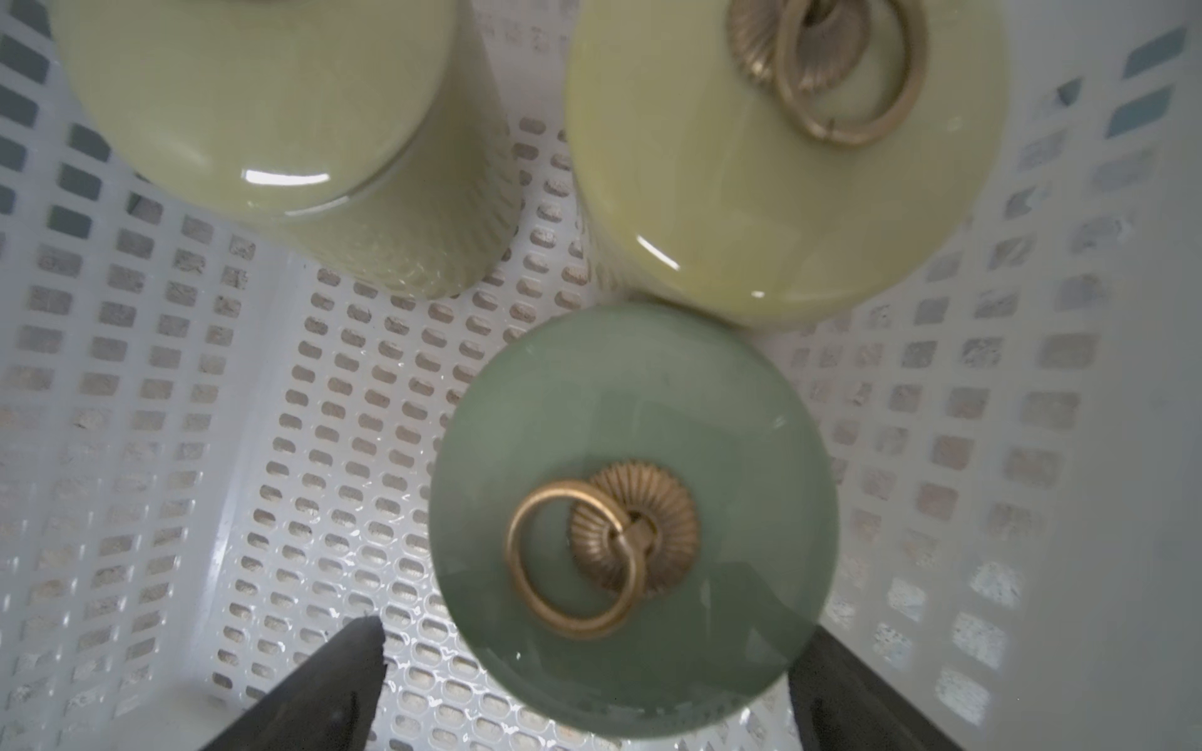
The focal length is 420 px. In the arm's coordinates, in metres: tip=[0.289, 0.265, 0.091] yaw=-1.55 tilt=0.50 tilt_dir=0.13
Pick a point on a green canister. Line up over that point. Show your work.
Green canister: at (625, 403)
Where the gripper would land: (586, 633)
Error right in the picture ≈ 0.008 m
Error up in the picture ≈ 0.048 m
Picture right, in the arm's axes = (cos(yaw), sin(yaw)) = (cos(-1.55), sin(-1.55)) = (0.021, -1.000)
Picture up, in the arm's axes = (-sin(yaw), cos(yaw)) = (1.000, 0.021)
Move = error right × picture right + error up × picture up = 0.008 × (0.021, -1.000) + 0.048 × (1.000, 0.021) = (0.048, -0.007) m
Goal = tip + move = (0.289, 0.265) + (0.048, -0.007) = (0.337, 0.258) m
Length of the move = √(0.048² + (-0.007)²) = 0.049 m
Already lined up (within 0.02 m)? 0.049 ≥ 0.02, so no
